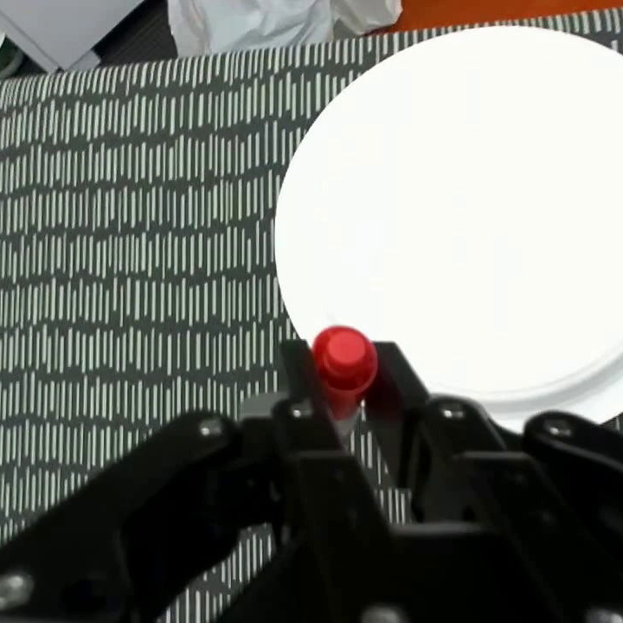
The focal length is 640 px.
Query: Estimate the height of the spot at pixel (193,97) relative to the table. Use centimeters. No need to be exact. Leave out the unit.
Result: 0
